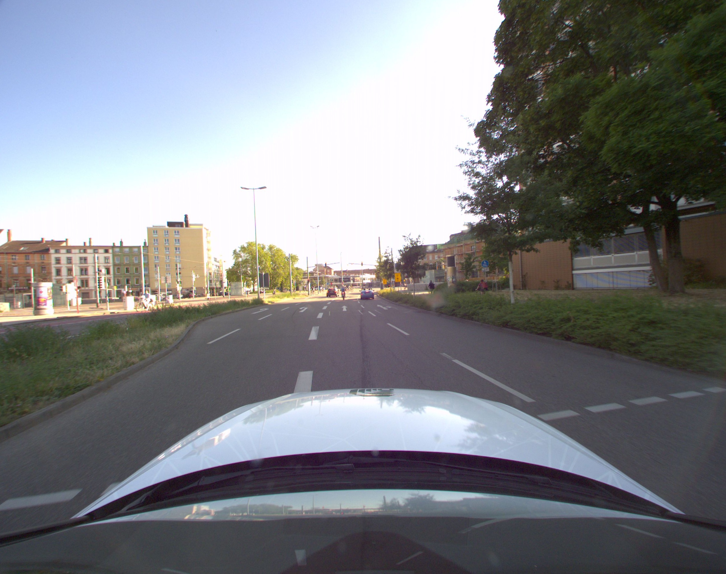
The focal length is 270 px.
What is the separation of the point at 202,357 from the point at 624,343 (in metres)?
8.94

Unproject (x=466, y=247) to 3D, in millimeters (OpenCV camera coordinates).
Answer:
(23074, -8837, 63624)

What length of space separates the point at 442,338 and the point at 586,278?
23.8m

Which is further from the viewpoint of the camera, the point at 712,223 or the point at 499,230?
the point at 712,223

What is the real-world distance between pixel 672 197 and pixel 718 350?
9.28 metres

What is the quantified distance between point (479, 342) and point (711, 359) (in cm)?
377

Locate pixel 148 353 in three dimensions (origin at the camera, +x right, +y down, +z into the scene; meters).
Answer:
(-4.98, 1.52, 6.17)

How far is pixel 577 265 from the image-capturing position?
2467 cm

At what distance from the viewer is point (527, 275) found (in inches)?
1126

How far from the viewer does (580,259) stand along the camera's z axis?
24.5 metres

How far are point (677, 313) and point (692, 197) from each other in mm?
6085

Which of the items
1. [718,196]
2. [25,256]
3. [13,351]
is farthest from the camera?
[25,256]

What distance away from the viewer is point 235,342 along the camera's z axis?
7945 millimetres

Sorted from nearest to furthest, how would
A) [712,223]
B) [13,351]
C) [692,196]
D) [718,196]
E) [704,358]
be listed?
1. [704,358]
2. [13,351]
3. [718,196]
4. [692,196]
5. [712,223]

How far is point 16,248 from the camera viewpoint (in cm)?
7817

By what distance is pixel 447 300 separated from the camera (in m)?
13.5

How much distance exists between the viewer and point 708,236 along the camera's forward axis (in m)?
17.7

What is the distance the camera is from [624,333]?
530cm

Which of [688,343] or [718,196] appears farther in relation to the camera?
[718,196]

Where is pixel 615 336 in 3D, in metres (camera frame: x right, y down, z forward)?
(4.85, 0.98, 5.32)

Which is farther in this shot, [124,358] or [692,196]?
[692,196]

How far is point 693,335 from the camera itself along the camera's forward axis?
178 inches

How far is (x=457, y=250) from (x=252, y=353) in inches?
2534
